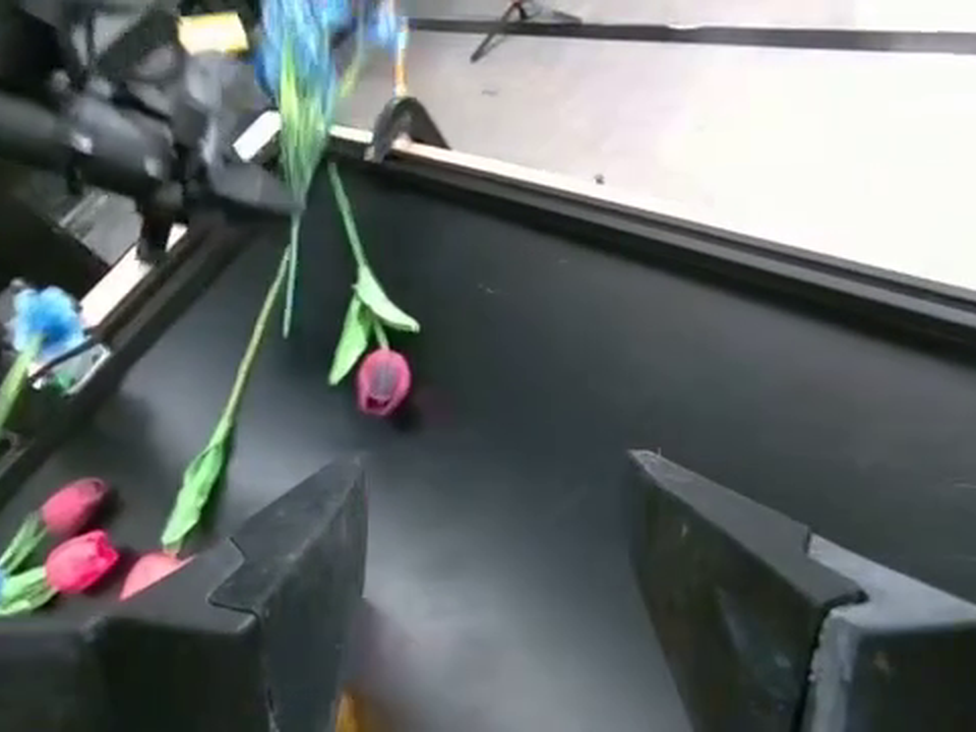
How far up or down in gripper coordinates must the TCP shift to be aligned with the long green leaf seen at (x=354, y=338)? down 9.4 cm
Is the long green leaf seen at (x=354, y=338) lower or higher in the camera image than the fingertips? higher
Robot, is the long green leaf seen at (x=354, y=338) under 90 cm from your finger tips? yes
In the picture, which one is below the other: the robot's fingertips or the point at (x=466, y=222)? the robot's fingertips
